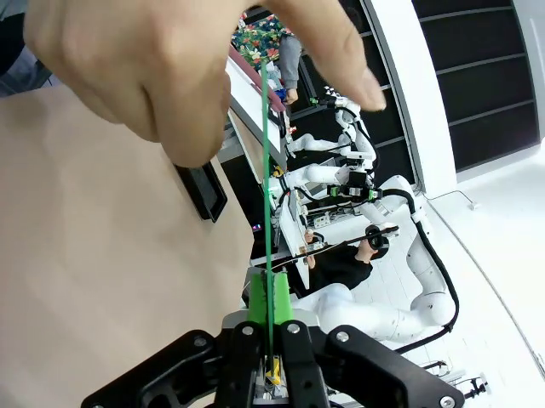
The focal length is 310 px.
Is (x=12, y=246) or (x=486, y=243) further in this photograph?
(x=486, y=243)

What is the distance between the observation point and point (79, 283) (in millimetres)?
316

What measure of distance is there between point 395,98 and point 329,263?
3.026 m

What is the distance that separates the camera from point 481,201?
12.886 feet

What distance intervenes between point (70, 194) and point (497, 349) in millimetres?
3174

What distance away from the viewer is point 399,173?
4.859m

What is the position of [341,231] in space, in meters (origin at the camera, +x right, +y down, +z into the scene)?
(1.097, 0.359, 4.743)

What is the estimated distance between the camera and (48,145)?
32.0 cm

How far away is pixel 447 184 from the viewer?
4572 mm

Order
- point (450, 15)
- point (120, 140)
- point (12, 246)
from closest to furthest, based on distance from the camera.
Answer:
1. point (12, 246)
2. point (120, 140)
3. point (450, 15)

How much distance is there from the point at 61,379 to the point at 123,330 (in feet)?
0.414

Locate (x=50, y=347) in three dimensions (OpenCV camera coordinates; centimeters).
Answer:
(-23.1, 14.5, 24.0)

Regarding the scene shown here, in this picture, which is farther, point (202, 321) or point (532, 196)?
point (532, 196)

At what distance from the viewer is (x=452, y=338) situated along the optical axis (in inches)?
96.59

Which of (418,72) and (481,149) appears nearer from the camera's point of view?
(418,72)

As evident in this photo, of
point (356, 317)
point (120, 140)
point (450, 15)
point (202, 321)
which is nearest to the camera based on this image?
point (120, 140)

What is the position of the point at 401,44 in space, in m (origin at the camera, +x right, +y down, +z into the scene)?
(1.889, -2.394, 3.781)

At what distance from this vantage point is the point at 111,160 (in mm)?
449

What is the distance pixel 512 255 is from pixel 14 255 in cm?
409.4

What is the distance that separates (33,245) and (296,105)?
4.499 m

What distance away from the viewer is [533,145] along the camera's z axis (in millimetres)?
4275

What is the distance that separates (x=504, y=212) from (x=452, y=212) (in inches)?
32.34

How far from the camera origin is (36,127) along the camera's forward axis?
0.302 m
